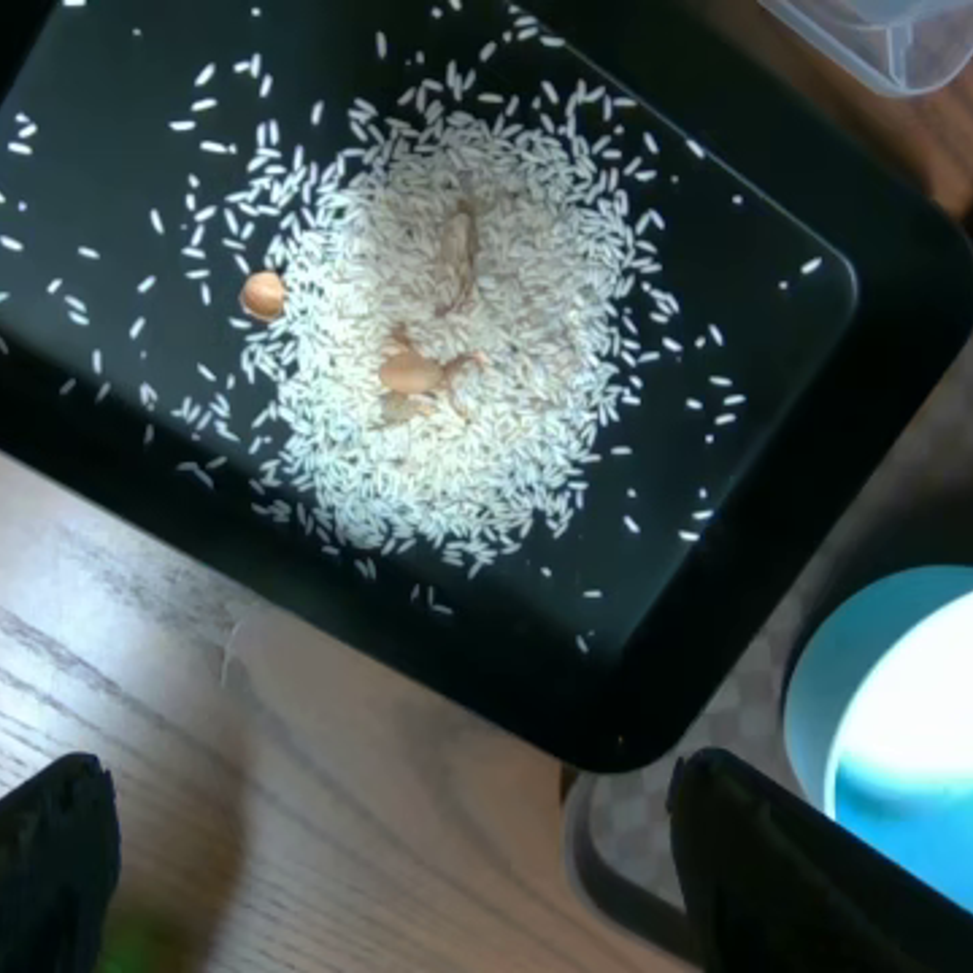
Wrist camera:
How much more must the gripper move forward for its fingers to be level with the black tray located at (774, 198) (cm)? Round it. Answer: 21
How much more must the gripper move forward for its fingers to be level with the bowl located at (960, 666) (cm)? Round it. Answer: 17
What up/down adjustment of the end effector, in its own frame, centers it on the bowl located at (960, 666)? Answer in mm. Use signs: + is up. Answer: -116
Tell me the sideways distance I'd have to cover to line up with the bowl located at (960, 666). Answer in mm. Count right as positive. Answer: 199
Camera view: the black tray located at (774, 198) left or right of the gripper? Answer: right
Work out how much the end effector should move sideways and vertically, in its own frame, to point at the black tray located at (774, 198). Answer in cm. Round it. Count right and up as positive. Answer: 12, 3
